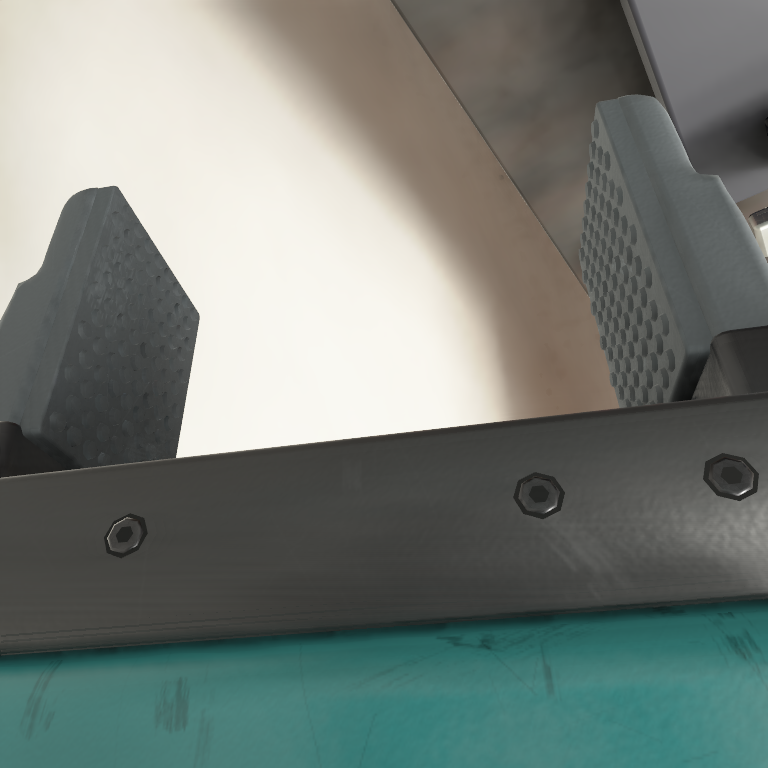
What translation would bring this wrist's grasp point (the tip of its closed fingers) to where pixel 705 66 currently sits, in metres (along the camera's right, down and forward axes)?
(0.109, -0.073, 0.085)

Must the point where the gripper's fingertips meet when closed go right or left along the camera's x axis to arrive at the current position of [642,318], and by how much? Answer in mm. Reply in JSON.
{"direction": "right", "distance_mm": 41}

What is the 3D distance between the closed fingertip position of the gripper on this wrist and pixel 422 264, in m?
0.480

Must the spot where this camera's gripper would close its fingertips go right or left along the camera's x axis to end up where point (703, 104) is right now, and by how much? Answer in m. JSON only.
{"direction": "right", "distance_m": 0.114}

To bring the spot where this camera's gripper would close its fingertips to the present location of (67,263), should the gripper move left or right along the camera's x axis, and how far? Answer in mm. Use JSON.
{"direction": "left", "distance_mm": 48}

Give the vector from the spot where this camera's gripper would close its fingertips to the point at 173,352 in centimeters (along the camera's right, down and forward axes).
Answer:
(-3.9, 2.5, 0.5)

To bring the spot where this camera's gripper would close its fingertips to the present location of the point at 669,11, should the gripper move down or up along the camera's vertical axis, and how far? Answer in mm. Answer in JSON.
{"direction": "up", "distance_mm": 82}

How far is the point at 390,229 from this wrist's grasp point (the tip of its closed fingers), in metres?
0.449

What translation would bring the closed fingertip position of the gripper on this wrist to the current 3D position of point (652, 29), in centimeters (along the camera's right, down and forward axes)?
(8.7, -7.9, 7.5)

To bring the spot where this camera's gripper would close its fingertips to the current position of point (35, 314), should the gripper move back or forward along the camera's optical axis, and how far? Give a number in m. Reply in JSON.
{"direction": "back", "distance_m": 0.027}

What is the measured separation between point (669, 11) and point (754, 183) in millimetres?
87

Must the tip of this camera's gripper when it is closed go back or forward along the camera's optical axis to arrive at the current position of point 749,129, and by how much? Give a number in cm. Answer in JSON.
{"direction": "forward", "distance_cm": 10.5}

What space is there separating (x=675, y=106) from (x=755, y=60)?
0.026 meters

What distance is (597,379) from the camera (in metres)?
1.095

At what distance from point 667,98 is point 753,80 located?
0.090 feet

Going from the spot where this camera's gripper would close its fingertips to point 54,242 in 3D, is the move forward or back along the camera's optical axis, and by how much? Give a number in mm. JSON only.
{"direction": "back", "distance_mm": 17}

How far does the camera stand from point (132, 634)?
0.063 metres

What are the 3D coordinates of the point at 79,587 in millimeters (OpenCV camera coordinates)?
(-31, 21, 66)

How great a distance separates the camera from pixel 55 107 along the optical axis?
28.9cm

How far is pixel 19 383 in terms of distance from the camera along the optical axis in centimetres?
9.3
